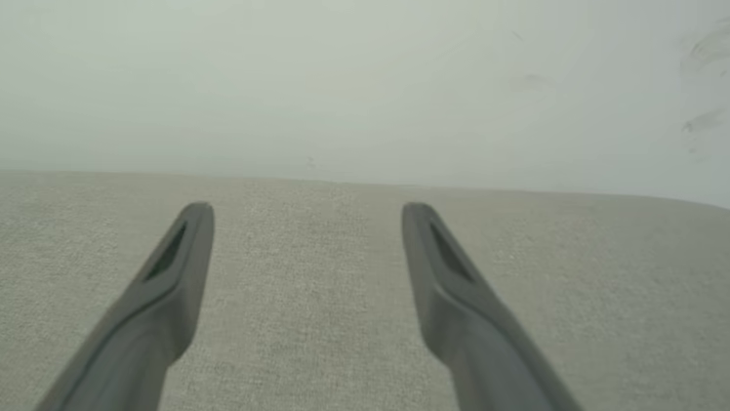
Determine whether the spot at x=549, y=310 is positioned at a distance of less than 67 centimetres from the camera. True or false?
true

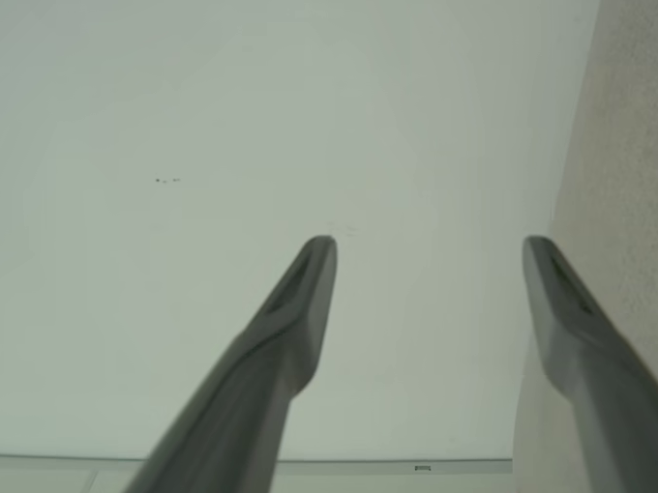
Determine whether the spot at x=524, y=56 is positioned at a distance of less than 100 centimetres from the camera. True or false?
true

